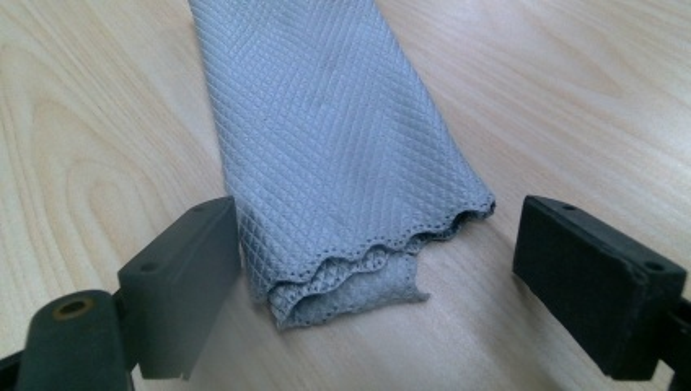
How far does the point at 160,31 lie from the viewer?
6.07 inches

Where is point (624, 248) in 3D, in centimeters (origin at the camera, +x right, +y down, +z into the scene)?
(4.9, 0.9, 6.2)

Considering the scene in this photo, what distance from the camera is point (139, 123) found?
0.129 metres

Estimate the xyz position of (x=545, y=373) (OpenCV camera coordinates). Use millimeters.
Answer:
(50, 45, 88)

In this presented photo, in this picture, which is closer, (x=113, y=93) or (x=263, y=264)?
(x=263, y=264)

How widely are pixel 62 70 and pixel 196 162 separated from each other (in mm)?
79

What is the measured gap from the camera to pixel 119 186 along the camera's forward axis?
0.116 metres

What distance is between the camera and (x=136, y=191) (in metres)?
0.115

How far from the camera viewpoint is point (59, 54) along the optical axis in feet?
0.487

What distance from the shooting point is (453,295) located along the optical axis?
98 millimetres

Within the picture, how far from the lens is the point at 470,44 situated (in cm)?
14.7

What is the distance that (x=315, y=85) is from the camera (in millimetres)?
123

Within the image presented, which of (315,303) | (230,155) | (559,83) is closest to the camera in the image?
(315,303)

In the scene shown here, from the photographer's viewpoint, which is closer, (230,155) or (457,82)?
(230,155)

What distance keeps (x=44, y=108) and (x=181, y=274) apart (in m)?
0.122

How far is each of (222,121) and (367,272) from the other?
0.071m
